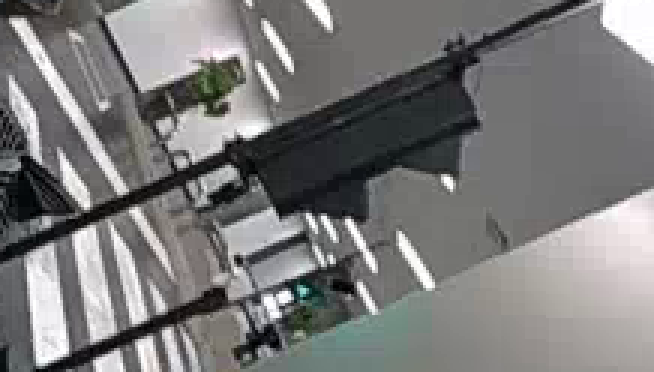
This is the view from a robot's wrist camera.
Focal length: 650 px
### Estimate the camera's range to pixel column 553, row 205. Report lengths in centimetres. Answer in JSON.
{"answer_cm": 388.5}

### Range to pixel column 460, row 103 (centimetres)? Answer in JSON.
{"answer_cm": 213.0}

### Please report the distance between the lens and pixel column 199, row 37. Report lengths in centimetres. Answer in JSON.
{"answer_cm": 926.9}

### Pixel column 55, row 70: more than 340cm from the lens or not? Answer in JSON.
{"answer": true}

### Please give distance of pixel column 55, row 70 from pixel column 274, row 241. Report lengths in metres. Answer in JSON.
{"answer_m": 7.035}

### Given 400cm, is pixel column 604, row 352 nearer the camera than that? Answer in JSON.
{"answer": true}

